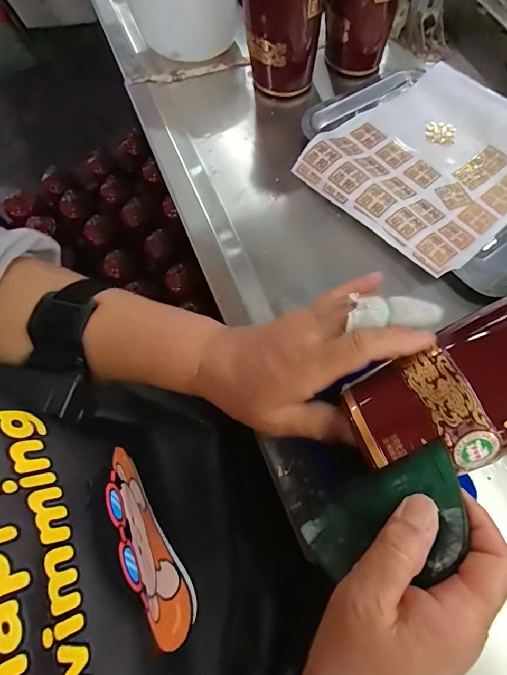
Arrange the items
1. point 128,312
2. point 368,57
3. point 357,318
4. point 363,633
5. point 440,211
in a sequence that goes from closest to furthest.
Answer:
point 363,633 < point 357,318 < point 128,312 < point 440,211 < point 368,57

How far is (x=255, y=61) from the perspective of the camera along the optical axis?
0.44m

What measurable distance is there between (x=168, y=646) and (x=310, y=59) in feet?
1.81

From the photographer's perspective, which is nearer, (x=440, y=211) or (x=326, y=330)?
(x=326, y=330)

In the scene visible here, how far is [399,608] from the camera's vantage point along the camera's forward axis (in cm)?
18.1

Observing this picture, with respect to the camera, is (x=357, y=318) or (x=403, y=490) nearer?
(x=403, y=490)

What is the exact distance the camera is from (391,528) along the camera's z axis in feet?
0.63

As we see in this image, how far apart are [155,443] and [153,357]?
0.15m

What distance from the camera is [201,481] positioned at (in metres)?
0.41

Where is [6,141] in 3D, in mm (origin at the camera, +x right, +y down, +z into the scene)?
(-704, -582, 1265)

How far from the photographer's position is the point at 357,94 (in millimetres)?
452

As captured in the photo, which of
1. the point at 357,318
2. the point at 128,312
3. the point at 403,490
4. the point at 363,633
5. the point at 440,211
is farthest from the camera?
the point at 440,211

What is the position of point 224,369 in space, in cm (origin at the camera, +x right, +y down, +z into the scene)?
(-1.6, 2.0, 26.9)

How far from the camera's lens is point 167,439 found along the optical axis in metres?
0.41

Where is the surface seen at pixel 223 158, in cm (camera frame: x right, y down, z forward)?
(-3.9, -27.7, 61.2)

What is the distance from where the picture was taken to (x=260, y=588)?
35.9 centimetres

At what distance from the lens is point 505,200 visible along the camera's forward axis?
0.39 m

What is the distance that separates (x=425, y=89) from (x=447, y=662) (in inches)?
21.37

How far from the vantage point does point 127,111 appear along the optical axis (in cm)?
123.6

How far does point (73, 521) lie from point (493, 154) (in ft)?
1.68

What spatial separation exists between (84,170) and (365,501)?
3.629 feet

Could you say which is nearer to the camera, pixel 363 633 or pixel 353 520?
pixel 363 633

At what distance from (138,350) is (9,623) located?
0.511 feet
